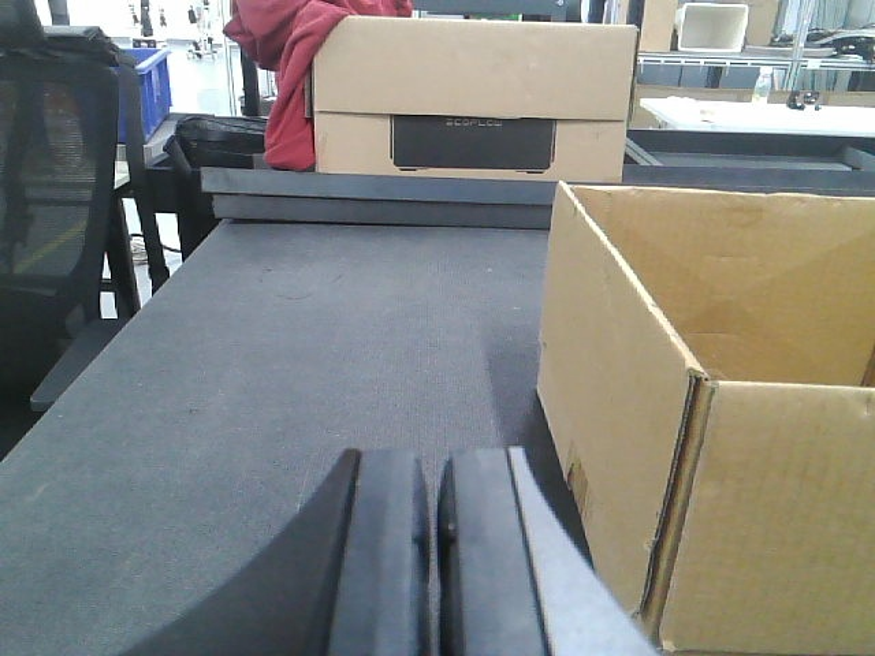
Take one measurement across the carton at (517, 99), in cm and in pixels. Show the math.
Physical span ≈ 45.2 cm
Edges: (314, 93), (629, 103)
Span in the image = √((629 − 314)² + (103 − 93)²) = 315 px
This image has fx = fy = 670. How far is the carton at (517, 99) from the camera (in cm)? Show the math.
Depth = focal length × physical span ÷ span in the image = 670 × 45.2 ÷ 315 = 96.1 cm
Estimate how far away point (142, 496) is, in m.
0.478
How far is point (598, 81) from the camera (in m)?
0.970
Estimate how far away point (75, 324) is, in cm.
108.5
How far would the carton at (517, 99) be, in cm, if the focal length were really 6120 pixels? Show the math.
Depth = focal length × physical span ÷ span in the image = 6120 × 45.2 ÷ 315 = 878.2 cm
